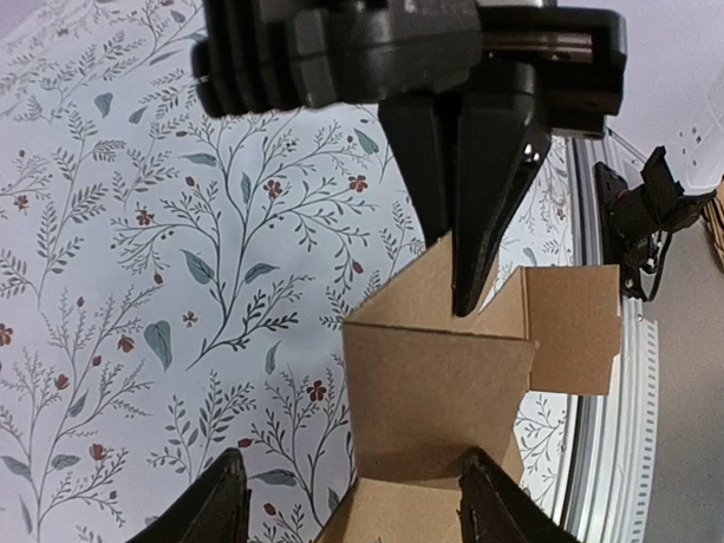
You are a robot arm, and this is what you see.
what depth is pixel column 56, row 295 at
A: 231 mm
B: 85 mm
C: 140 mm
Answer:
A
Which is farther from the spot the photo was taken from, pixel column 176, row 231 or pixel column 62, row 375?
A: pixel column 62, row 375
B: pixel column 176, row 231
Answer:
B
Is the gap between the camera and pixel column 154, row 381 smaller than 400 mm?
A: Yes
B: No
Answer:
A
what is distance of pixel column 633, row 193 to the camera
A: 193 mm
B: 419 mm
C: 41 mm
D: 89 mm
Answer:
B
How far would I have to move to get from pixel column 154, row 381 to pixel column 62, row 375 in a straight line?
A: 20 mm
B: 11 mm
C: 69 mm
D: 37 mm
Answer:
C
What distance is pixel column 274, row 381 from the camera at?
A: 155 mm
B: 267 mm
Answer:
B
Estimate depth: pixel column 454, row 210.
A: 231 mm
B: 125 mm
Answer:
B
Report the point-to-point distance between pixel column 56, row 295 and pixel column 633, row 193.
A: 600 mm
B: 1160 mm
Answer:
A
